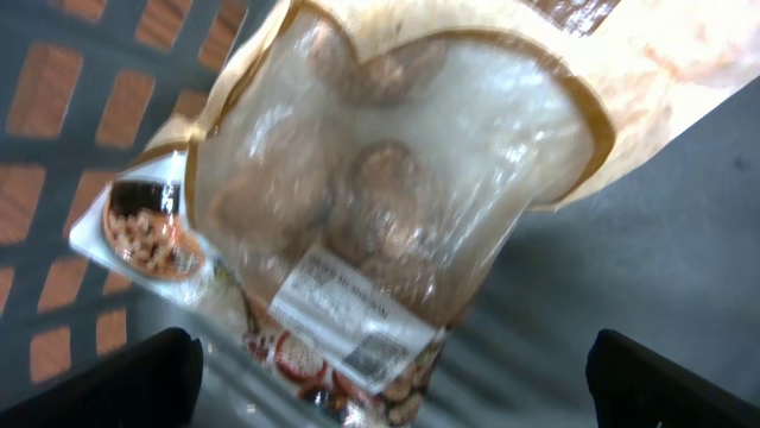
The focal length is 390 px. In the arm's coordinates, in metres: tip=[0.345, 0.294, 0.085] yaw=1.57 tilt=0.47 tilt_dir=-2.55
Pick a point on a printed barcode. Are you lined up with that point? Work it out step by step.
Printed barcode: at (378, 352)
Where the gripper would land: (400, 319)
Gap right in the image ≈ -0.009 m
Gap up in the image ≈ -0.014 m
Image right, in the arm's axes = (cos(yaw), sin(yaw)) = (cos(1.57), sin(1.57)) = (0.001, 1.000)
Image up, in the arm's axes = (-sin(yaw), cos(yaw)) = (-1.000, 0.001)
Move = gap right × image right + gap up × image up = -0.009 × (0.001, 1.000) + (-0.014) × (-1.000, 0.001) = (0.014, -0.009) m
Target = tip + move = (0.345, 0.294) + (0.014, -0.009) = (0.359, 0.285) m
Distance to move = √(0.014² + (-0.009)²) = 0.017 m
Lined up (within 0.02 m)? 0.017 < 0.02, so yes
